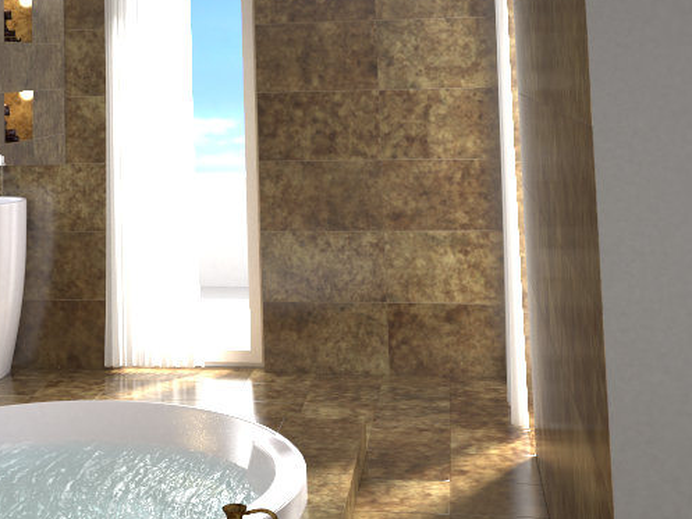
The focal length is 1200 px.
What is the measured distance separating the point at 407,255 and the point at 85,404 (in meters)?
1.91

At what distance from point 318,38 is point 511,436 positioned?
213 centimetres

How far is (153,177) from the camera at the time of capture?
20.9 feet

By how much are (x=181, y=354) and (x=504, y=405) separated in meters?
1.67

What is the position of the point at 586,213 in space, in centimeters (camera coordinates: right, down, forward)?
(50, -10, 262)

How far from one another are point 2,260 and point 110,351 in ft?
2.50

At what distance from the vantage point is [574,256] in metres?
2.97

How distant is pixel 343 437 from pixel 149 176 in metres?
2.03

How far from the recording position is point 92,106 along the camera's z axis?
6371 mm

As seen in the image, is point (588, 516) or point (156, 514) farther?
point (156, 514)

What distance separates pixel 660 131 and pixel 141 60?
430cm

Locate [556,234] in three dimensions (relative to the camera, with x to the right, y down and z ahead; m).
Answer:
(0.57, -0.08, 3.47)

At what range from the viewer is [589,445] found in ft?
9.54

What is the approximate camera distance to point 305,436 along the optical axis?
16.5ft

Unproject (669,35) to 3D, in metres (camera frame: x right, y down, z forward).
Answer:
(0.63, -0.43, 2.37)

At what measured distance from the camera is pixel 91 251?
649cm

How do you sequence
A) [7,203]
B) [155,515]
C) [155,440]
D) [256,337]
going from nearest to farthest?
[155,515] < [155,440] < [7,203] < [256,337]

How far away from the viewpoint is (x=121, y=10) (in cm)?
623

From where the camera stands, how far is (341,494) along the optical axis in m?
4.39

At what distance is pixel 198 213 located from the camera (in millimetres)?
9038

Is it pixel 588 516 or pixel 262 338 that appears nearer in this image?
pixel 588 516

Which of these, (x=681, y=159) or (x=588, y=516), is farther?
(x=588, y=516)

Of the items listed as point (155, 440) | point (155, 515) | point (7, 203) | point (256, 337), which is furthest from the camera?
point (256, 337)
